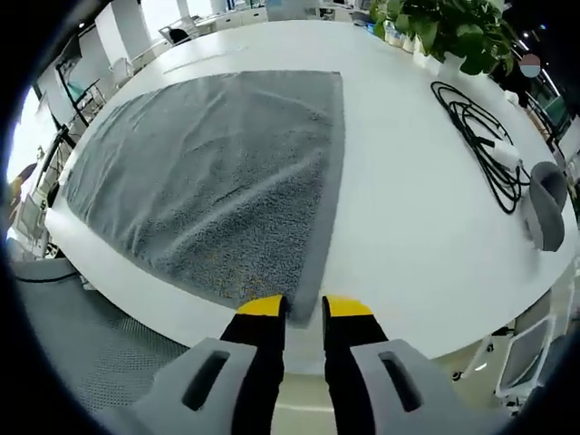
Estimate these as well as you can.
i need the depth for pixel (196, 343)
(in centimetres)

The camera is 11.0 centimetres from pixel (196, 343).

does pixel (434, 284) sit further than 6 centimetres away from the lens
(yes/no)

Yes

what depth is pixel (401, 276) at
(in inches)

Approximately 5.1 inches.

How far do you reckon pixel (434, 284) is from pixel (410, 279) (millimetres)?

It's about 28 millimetres.

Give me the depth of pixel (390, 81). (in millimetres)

About 262 millimetres from the camera.

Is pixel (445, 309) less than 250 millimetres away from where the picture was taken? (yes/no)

Yes

